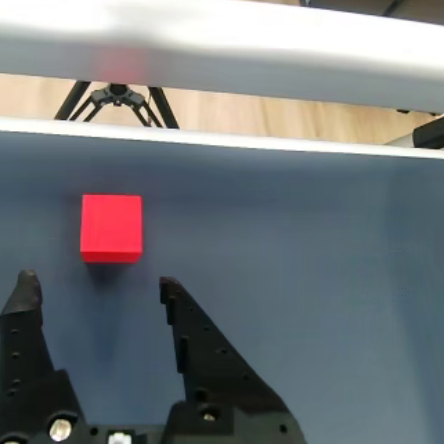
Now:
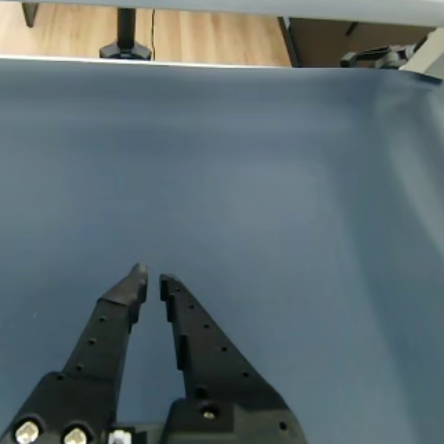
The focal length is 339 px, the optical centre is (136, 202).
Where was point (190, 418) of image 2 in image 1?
on the gripper
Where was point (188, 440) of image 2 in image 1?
on the gripper
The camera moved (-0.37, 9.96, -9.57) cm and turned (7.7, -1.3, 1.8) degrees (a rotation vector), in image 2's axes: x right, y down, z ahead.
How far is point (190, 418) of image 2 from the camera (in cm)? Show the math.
Same point in image 1: it moves with the camera, so can't triangulate
Depth: about 8.3 cm
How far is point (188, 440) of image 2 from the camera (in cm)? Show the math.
Same point in image 1: it moves with the camera, so can't triangulate
Depth: about 7.8 cm
